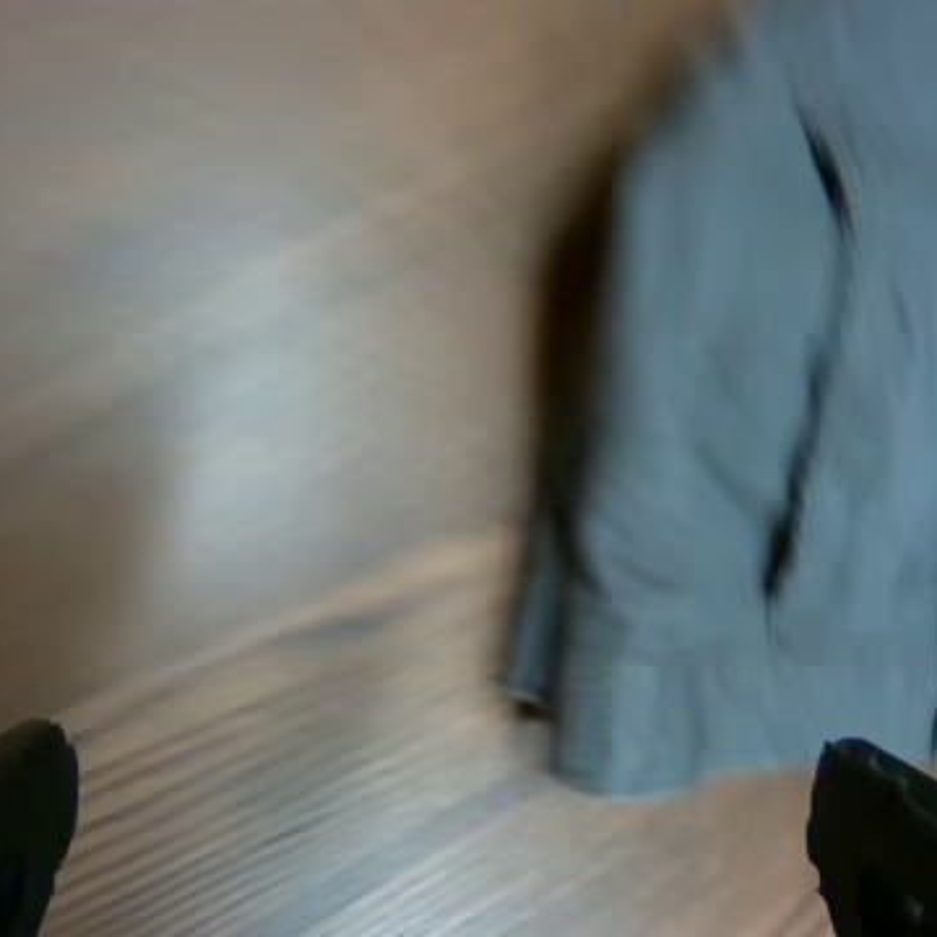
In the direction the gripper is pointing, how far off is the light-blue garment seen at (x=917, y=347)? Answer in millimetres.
183
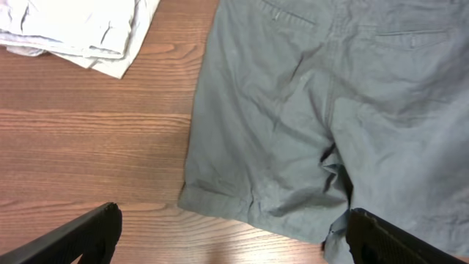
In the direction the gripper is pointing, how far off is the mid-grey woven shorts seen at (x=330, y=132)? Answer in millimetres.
299
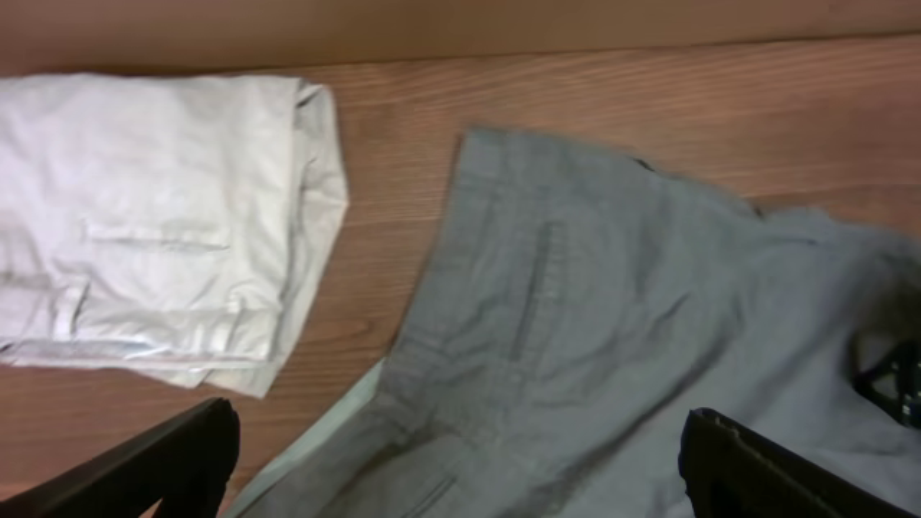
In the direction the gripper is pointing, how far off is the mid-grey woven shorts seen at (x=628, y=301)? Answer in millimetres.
296
